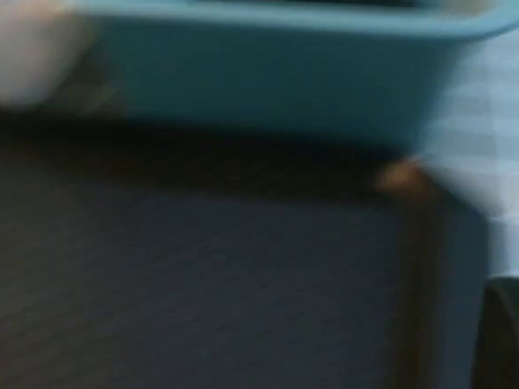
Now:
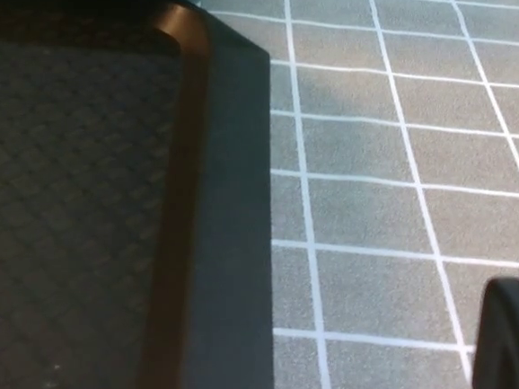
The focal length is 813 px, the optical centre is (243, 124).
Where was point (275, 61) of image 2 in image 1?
[494, 219]
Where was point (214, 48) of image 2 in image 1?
[437, 209]
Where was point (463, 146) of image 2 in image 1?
out of view
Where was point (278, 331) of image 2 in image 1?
out of view
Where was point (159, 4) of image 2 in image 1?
[379, 159]
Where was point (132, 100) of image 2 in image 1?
[356, 258]
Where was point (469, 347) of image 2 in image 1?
out of view
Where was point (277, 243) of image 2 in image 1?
out of view
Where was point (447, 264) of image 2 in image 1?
out of view
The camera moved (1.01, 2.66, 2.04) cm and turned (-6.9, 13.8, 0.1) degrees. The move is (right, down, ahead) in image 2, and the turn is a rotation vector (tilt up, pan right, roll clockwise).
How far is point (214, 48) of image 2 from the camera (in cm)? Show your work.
Same point in image 1: (437, 209)
Lens distortion: small
Corrected for the turn = (437, 209) rotated by (6.9, -13.8, -0.1) degrees = (237, 109)
Parallax in y = 109 − 48 = 61 px
Pixels from centre = 109 − 124 = -15 px
Depth = (focal length × move down − pixels from centre × move ahead) ÷ parallax = (813 × 2.66 − (-15) × 2.04) ÷ 61 = (2162.58 − (-30.6)) ÷ 61 = 2193.18 ÷ 61 = 36.0 cm
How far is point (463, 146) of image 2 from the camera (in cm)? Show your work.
Same point in image 1: out of view, so can't triangulate
Depth ≈ 37.0 cm
